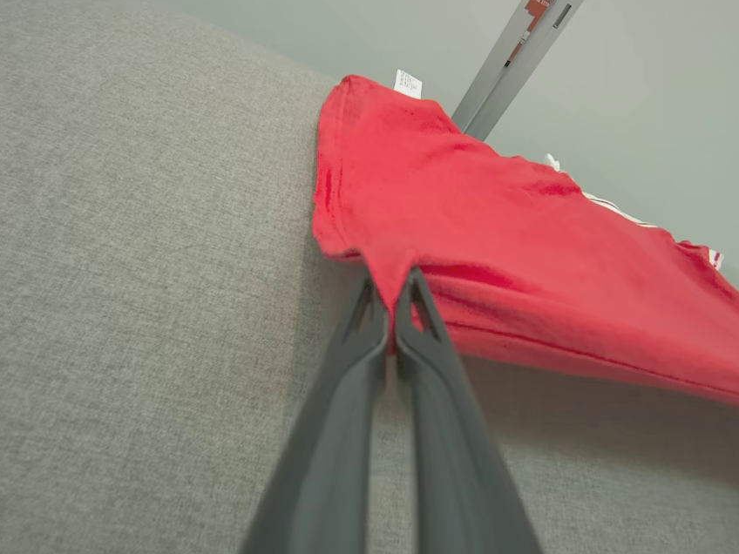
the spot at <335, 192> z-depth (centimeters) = 21.6
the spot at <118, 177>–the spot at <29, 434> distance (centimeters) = 11.8
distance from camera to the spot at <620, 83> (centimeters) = 65.0
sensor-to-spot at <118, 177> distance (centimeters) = 19.7
